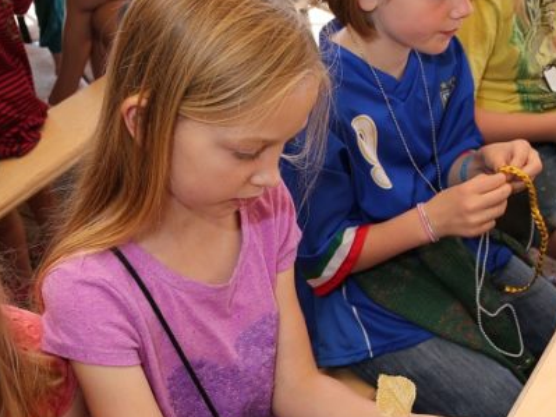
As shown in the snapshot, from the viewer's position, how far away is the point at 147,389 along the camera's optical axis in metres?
1.25

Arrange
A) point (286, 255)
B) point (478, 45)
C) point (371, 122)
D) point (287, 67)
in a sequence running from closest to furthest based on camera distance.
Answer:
point (287, 67) < point (286, 255) < point (371, 122) < point (478, 45)

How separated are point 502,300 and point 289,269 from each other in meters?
0.53

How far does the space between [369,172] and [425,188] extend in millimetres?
152

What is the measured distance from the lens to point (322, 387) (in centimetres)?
145

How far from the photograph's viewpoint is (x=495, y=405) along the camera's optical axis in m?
1.66

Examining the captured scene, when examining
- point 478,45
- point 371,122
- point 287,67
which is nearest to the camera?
point 287,67

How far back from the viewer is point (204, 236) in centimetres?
136

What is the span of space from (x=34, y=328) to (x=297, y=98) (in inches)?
19.7

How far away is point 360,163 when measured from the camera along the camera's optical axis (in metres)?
1.75

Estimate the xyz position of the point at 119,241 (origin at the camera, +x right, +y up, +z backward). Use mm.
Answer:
(-217, -46, -1265)

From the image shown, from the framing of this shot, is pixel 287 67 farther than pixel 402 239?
No

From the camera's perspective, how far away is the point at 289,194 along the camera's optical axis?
149 centimetres

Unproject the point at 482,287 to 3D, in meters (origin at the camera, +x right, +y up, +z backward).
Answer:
(0.38, -0.15, -1.77)

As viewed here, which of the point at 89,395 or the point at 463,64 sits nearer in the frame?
the point at 89,395

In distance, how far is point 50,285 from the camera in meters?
1.25

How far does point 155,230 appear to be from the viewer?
1.31 meters

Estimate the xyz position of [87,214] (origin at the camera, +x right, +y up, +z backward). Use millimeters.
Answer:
(-274, -8, -1330)

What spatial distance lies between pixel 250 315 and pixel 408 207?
21.3 inches

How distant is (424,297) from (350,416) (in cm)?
40

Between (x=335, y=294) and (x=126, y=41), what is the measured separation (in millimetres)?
721

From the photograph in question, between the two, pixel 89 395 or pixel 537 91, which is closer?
pixel 89 395

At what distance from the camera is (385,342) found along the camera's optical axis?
1736mm
